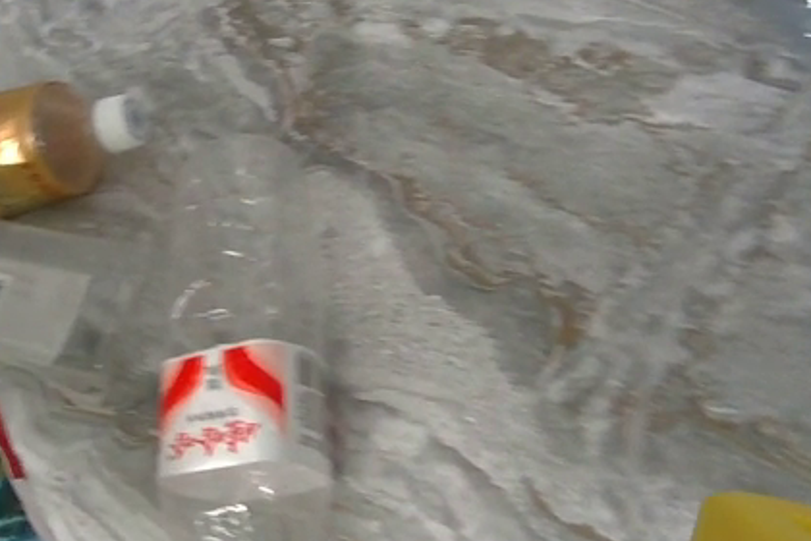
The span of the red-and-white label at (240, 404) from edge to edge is 4.6 cm.
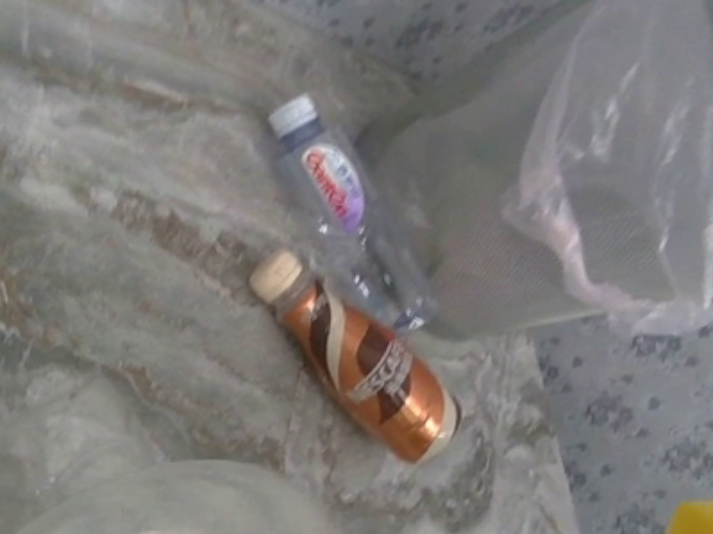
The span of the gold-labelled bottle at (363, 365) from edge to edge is 5.1 cm.
